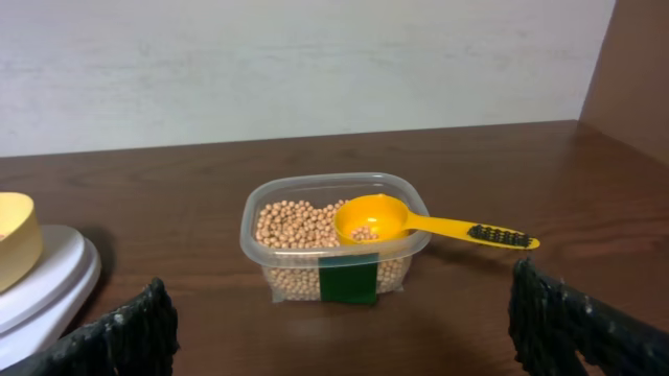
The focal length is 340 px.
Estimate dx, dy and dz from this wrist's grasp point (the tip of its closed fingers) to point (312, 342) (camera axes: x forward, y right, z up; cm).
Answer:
(17.2, -1.5, -8.8)

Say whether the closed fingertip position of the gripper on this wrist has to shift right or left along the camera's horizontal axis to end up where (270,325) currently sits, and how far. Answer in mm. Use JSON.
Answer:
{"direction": "left", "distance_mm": 51}

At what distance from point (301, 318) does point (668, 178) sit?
53.4cm

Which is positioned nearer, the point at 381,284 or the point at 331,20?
the point at 381,284

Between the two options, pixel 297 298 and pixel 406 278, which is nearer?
pixel 297 298

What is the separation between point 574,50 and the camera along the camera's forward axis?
0.58 m

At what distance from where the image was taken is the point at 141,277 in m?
0.33

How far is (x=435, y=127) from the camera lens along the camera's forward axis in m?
0.63

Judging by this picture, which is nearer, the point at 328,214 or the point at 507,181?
the point at 328,214

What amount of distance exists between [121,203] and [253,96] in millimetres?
258

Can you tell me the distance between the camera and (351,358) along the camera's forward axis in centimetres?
25.4

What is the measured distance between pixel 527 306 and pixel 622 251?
0.36 metres

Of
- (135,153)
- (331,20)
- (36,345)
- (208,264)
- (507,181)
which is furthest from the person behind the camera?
(135,153)

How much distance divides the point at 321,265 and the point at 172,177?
344 millimetres

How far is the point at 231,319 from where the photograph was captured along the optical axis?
28.7cm

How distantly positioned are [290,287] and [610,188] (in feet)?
1.46

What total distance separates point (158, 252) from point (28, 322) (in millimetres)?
119

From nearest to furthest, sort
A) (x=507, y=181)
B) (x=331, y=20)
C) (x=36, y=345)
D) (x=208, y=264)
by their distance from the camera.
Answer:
(x=36, y=345) < (x=208, y=264) < (x=507, y=181) < (x=331, y=20)

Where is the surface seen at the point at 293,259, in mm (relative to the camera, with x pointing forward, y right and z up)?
(254, -29, -55)

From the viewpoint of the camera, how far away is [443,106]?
0.61 meters

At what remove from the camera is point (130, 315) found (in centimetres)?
8.0

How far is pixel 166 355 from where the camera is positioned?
9.6 cm

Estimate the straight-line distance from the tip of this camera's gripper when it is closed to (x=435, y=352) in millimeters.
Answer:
202

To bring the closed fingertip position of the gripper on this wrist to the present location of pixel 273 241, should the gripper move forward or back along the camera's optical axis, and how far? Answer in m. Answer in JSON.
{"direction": "forward", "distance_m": 0.183}

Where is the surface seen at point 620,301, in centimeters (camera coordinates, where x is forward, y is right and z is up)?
(29.1, 25.0, -10.0)

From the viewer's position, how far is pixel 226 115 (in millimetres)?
582

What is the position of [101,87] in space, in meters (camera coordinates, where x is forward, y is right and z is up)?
(0.538, -0.367, 0.159)
